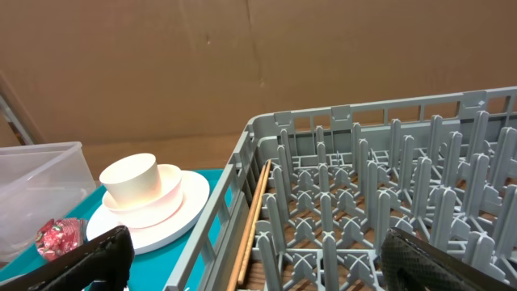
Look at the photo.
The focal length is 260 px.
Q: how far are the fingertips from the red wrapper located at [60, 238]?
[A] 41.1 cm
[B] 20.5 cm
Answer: [A] 41.1 cm
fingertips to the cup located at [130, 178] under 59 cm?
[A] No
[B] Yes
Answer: [B] Yes
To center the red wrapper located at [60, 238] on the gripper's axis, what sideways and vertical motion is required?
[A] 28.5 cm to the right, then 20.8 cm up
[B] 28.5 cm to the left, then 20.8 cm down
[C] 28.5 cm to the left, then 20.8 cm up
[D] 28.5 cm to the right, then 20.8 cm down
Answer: [B] 28.5 cm to the left, then 20.8 cm down
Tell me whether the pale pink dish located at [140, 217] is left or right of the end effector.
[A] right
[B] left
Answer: [B] left
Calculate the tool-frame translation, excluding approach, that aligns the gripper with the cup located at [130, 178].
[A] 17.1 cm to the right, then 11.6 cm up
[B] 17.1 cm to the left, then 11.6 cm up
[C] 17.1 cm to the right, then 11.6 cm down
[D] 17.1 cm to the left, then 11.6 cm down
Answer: [D] 17.1 cm to the left, then 11.6 cm down
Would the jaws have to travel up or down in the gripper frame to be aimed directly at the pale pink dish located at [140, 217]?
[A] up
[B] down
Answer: [B] down
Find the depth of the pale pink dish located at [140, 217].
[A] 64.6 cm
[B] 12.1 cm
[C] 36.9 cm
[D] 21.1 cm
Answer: [C] 36.9 cm
